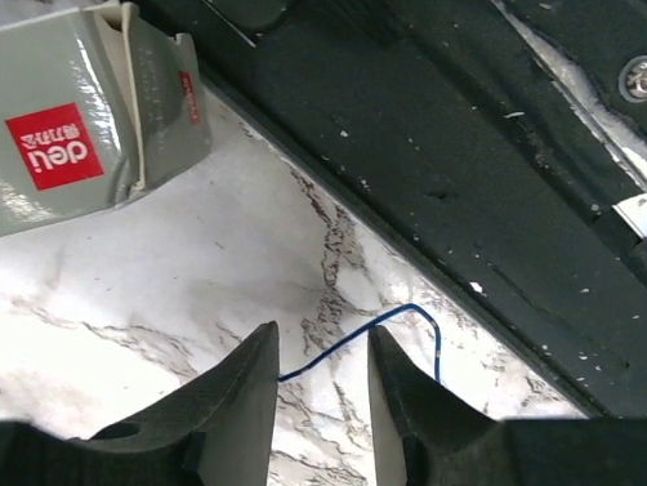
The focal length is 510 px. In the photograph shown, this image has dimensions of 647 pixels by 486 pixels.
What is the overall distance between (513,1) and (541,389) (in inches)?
4.89

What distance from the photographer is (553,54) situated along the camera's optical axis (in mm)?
136

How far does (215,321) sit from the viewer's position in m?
0.161

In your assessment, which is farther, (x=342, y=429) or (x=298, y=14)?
(x=342, y=429)

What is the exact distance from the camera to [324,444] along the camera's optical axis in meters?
0.177

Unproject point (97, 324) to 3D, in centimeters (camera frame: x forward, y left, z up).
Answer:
(16.0, 7.1, -2.6)

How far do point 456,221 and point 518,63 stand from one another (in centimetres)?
4.7

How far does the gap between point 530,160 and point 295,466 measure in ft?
0.430

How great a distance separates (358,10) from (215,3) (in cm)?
3.6

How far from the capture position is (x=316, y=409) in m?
0.172

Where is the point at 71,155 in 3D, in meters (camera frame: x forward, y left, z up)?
(0.090, 0.044, 0.015)

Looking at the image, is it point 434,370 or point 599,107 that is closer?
point 599,107

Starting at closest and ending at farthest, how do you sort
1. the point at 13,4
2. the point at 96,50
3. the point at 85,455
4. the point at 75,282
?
the point at 85,455 < the point at 96,50 < the point at 13,4 < the point at 75,282

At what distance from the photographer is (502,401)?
17.3 centimetres

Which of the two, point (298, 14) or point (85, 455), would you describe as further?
point (298, 14)

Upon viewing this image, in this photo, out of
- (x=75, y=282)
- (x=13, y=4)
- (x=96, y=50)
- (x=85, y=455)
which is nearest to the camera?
(x=85, y=455)

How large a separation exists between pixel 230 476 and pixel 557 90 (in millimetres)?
129

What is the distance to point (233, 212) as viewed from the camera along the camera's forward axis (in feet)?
0.494

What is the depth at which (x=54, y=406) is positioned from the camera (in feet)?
0.555

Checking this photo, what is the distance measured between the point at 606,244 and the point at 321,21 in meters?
0.109

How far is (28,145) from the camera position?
89mm

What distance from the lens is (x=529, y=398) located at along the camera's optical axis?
17.3cm

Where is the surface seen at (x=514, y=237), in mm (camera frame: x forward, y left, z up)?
(155, -60, 2)
